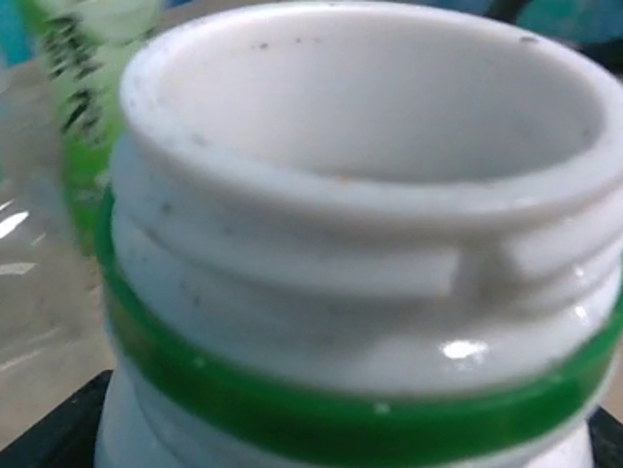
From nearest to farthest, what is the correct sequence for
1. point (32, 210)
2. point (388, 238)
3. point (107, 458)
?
point (388, 238), point (107, 458), point (32, 210)

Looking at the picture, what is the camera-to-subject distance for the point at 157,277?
0.182ft

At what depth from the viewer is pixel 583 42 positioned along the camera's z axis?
2.189 ft

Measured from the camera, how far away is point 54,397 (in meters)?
0.286

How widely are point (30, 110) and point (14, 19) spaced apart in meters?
0.136

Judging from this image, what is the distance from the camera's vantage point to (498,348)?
5.3 cm

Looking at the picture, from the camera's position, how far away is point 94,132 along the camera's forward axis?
1.023ft

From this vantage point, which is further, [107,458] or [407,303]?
[107,458]

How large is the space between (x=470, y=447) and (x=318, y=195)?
0.079ft

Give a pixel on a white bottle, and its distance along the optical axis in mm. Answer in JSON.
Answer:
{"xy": [367, 277], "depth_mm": 48}

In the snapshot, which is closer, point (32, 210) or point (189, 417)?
point (189, 417)

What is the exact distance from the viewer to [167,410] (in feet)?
0.193

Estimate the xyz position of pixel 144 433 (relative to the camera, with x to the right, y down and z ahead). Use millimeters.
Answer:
(-17, 20, 69)

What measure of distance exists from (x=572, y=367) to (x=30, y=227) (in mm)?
199

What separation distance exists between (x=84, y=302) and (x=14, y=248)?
0.408 feet

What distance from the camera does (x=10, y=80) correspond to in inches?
21.79

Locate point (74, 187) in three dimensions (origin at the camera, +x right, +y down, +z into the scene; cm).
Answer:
(-12.3, -2.4, 33.7)

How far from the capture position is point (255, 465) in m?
0.056
